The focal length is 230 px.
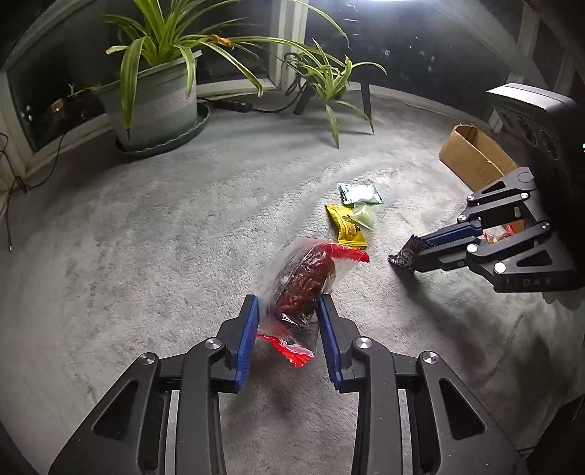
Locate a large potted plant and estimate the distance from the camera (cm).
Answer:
[154, 99], 17.3 cm

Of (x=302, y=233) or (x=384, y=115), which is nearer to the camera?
(x=302, y=233)

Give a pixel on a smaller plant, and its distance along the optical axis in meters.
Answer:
(329, 80), 0.226 meters

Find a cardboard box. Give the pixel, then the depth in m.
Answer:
(472, 155), 0.220 m

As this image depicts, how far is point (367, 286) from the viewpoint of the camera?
0.523ft

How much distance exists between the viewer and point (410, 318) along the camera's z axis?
14.6 cm

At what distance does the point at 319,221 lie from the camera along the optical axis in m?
0.189

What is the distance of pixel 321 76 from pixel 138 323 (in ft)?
1.004

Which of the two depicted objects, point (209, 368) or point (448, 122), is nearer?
point (209, 368)

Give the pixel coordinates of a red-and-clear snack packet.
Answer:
(311, 278)

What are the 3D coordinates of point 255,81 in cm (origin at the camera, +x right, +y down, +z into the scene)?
(-2.9, -13.9, 15.5)

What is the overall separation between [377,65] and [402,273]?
0.947ft

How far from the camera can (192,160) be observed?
225mm

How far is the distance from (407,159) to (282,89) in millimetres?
262

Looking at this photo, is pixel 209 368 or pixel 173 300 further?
pixel 173 300

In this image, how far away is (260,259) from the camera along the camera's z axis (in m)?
0.165

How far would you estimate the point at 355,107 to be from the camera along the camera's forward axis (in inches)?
10.16

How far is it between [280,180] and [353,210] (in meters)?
0.075

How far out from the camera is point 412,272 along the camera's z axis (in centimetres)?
16.7

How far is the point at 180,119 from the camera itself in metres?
0.221

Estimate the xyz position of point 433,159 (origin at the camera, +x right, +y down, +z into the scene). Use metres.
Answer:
(0.221, -0.128, 0.276)

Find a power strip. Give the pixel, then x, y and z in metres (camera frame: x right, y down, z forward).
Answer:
(234,106), at (-0.085, -0.212, 0.295)
